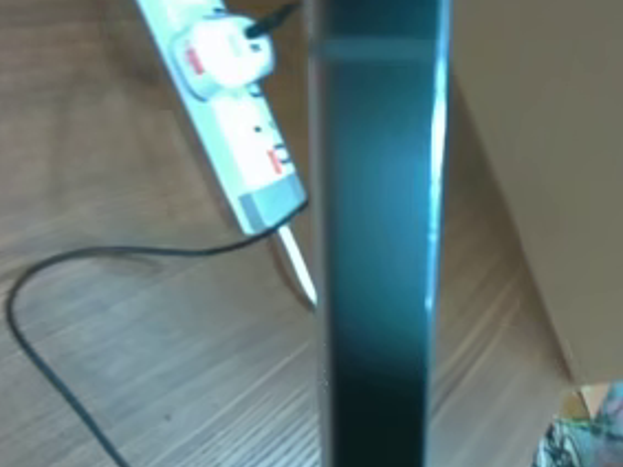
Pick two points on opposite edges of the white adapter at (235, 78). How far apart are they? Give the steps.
Real size ≈ 6.9 cm
Edge pixels: (184, 102), (272, 62)
Size in the image = sqrt((272 - 184)^2 + (102 - 62)^2) = 97 px
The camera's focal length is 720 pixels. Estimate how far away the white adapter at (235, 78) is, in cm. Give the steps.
Distance from the camera = focal length * real size / size in the image = 720 * 6.9 / 97 = 51.2 cm
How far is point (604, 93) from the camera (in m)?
0.77
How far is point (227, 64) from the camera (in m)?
0.48
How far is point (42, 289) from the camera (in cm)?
40.2
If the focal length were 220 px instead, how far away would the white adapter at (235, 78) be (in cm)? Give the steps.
Distance from the camera = focal length * real size / size in the image = 220 * 6.9 / 97 = 15.6 cm
